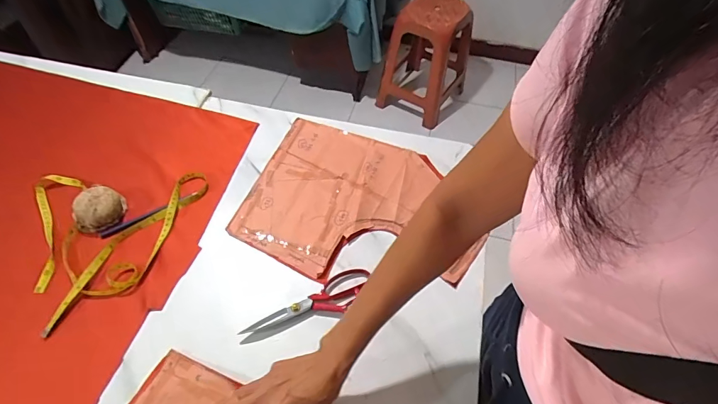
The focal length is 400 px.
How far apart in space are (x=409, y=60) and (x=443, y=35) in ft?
1.630

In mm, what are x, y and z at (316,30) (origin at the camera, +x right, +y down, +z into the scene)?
(-175, -698, 1638)

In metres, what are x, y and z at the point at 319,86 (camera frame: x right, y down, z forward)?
(-0.190, -0.559, 1.935)

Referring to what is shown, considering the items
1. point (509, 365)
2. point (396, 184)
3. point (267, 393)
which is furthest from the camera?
point (396, 184)

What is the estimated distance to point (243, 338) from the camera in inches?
22.15

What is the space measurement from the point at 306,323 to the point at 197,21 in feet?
5.455

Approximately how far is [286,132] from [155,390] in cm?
50.3

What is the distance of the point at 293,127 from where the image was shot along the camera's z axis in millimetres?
815

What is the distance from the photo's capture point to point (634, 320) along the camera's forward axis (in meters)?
0.190

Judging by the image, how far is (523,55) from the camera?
7.249ft

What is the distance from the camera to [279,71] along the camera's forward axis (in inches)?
82.00

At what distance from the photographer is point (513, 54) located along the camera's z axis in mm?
2187

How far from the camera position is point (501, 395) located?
1.286 feet

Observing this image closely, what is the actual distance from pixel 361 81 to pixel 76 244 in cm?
149.3

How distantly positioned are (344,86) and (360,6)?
1.573ft

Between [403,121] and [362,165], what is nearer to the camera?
[362,165]

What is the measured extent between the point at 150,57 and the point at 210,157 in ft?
5.341

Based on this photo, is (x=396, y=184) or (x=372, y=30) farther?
(x=372, y=30)

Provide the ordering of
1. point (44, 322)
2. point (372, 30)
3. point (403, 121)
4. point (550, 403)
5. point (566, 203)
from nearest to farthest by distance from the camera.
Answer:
1. point (566, 203)
2. point (550, 403)
3. point (44, 322)
4. point (372, 30)
5. point (403, 121)

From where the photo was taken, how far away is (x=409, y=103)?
6.399 ft

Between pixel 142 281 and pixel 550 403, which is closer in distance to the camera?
pixel 550 403

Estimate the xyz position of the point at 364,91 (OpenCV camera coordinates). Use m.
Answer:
(0.026, -0.537, 1.955)

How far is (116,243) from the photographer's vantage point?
0.631 metres
